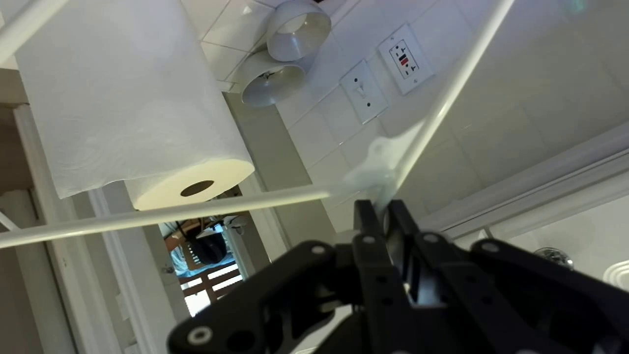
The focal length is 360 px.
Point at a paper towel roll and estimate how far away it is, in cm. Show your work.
Location: (132, 103)
Opposite edges: (40, 137), (211, 72)
Size in pixels = √((211 − 40)² + (137 − 72)²) = 183 px
True size ≈ 21.6 cm
Depth = focal length × true size / size in pixels = 360 × 21.6 / 183 = 42.5 cm
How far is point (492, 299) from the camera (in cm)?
8.9
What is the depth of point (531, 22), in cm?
54.8
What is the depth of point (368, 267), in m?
0.103
